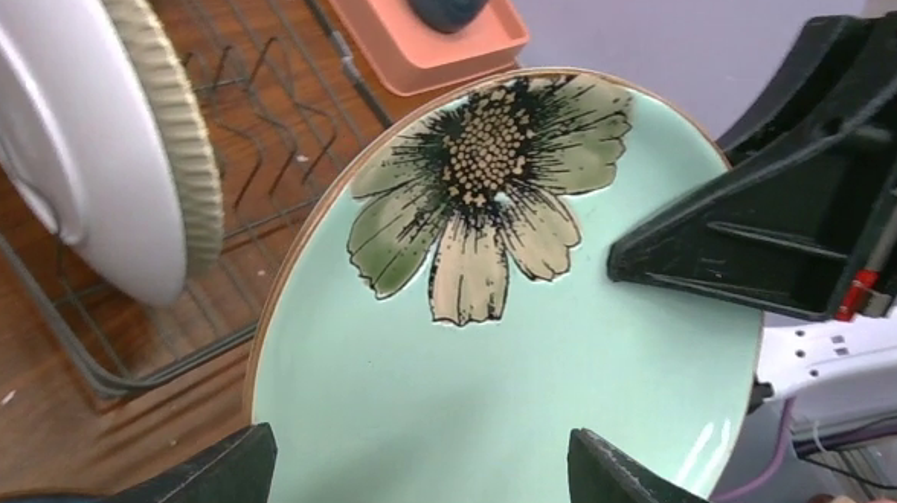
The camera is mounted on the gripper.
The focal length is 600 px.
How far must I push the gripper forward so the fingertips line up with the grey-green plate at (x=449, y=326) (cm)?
Approximately 4 cm.
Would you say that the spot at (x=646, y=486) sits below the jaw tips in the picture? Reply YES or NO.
YES.
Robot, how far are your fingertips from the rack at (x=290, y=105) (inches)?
Approximately 17 in.
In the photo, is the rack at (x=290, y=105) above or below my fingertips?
Above.
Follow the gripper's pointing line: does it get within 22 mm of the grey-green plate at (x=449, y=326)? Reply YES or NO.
YES.
